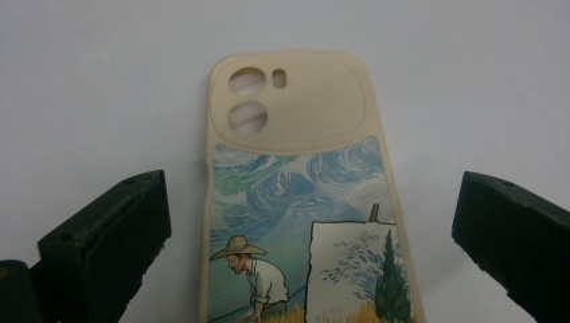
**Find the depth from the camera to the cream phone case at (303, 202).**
About 12.5 centimeters.

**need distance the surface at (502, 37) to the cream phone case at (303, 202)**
About 16.0 centimeters.

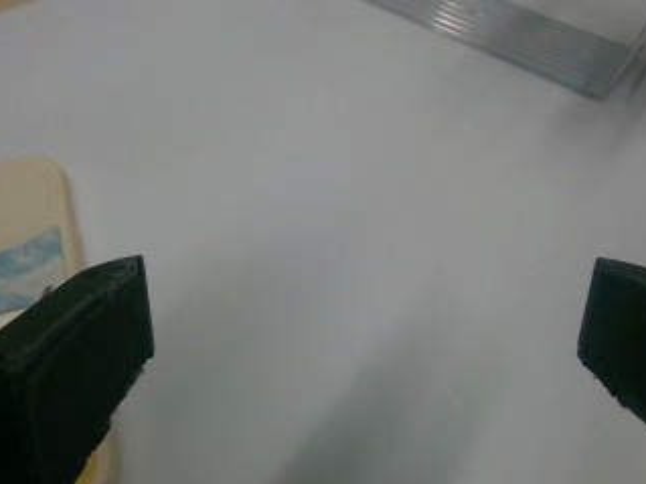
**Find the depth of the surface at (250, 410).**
About 16.6 centimeters.

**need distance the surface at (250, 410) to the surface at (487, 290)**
About 11.9 centimeters.

